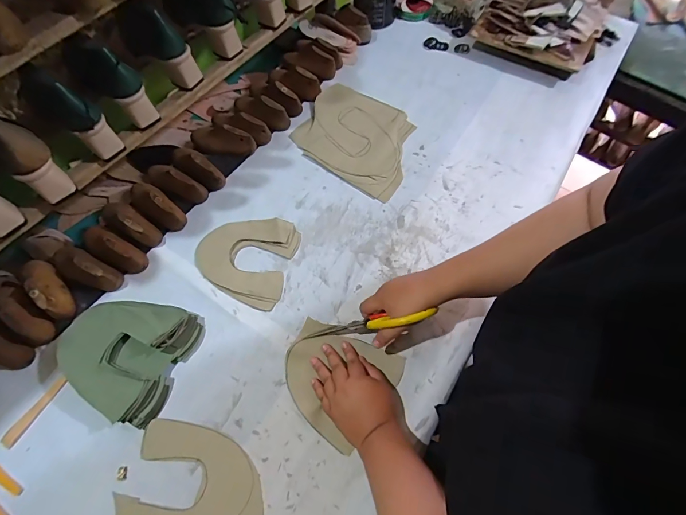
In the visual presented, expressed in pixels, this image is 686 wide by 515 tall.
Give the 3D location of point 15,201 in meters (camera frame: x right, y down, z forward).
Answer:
(-0.519, -0.089, 0.550)

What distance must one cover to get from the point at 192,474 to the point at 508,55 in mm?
1024

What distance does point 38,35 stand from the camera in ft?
1.451

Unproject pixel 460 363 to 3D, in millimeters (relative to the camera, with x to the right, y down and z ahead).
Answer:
(182, 165, 540)

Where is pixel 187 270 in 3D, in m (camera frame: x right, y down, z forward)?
(-0.277, 0.024, 0.620)

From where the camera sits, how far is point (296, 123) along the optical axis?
0.780 m

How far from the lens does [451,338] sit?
562 millimetres

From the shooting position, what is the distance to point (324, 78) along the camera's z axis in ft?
2.654

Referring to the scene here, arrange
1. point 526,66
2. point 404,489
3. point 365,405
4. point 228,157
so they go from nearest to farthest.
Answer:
point 404,489, point 365,405, point 228,157, point 526,66

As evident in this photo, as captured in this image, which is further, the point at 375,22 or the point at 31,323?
the point at 375,22

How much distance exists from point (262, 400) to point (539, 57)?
91.2 cm

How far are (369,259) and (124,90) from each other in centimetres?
49.6

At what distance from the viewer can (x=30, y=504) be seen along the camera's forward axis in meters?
0.480

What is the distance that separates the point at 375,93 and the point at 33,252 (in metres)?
0.764

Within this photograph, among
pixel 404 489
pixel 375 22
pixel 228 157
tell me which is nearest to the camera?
pixel 404 489

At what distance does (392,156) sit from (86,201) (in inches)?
29.02

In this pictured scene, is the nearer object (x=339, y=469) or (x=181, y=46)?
(x=339, y=469)

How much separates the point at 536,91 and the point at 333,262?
0.631 meters

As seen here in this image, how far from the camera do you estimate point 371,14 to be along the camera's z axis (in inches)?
34.24

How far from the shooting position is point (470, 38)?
2.738 feet

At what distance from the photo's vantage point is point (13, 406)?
0.531m

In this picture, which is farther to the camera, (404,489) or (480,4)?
(480,4)

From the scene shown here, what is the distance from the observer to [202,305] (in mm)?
593
